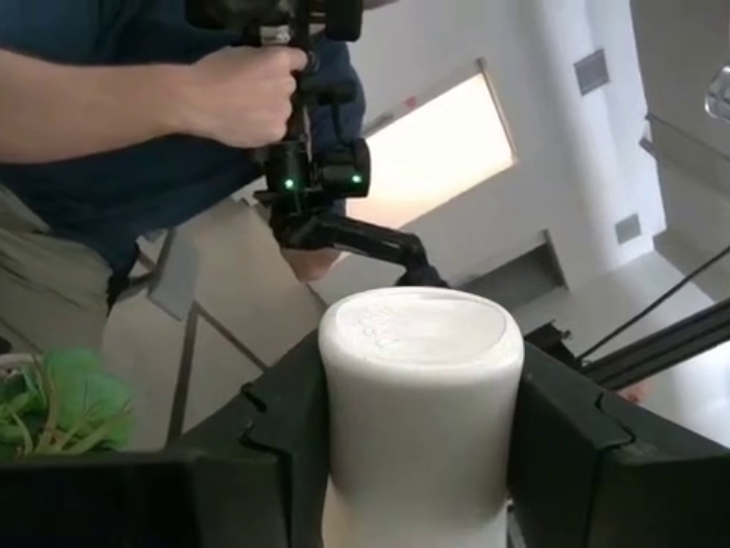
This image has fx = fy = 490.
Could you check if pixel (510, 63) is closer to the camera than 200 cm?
no
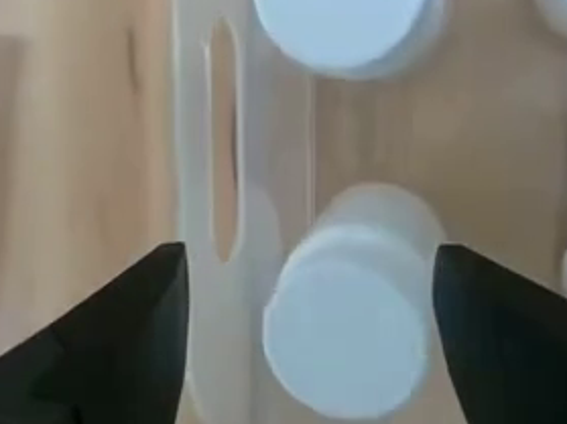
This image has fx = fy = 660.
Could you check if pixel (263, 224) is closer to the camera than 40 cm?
yes
